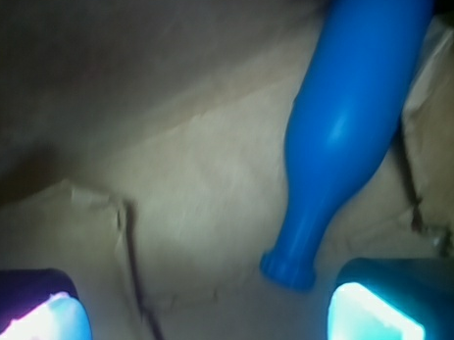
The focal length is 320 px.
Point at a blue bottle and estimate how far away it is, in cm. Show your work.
Pixel: (358, 106)
Opposite edges: (294, 103), (392, 140)
Size in the image = √((392 − 294)² + (140 − 103)²) = 105 px
Real size ≈ 3.2 cm
Depth = focal length × real size / size in the image = 320 × 3.2 / 105 = 9.8 cm
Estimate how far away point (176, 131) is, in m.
0.124
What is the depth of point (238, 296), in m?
0.116
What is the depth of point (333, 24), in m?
0.102
